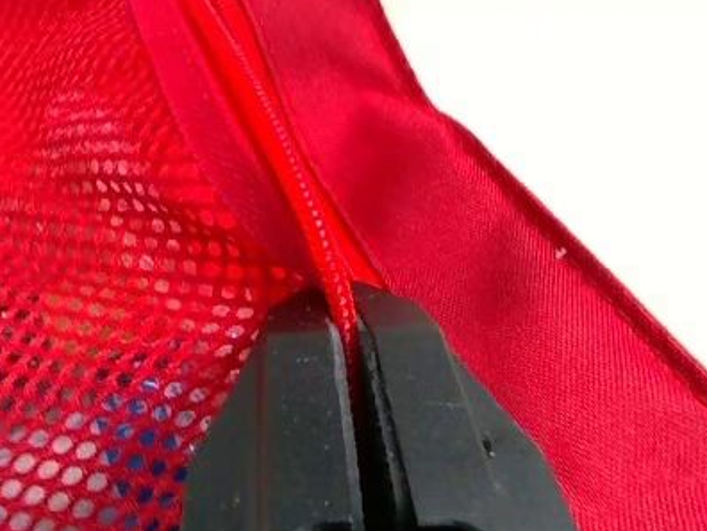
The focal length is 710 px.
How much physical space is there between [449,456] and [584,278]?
6.3 cm

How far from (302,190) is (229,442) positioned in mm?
39

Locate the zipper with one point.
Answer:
[234, 81]

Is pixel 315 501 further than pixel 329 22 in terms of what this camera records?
No

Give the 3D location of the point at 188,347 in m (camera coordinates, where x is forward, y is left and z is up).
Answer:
(0.103, 0.025, -0.012)

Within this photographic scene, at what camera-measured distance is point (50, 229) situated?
4.56 inches

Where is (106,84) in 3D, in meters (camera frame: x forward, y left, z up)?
(0.125, 0.046, 0.034)

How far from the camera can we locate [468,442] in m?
0.065

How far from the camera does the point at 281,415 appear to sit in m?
0.065

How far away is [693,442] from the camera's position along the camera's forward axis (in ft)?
0.342

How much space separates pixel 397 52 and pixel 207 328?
7.7cm

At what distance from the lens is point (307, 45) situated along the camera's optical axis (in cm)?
14.1

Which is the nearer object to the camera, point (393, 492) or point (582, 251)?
point (393, 492)

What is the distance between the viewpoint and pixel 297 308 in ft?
0.267

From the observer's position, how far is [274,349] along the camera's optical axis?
0.072m

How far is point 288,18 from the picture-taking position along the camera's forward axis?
0.141m

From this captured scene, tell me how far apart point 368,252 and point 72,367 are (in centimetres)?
5.1

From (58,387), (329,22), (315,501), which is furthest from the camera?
(329,22)
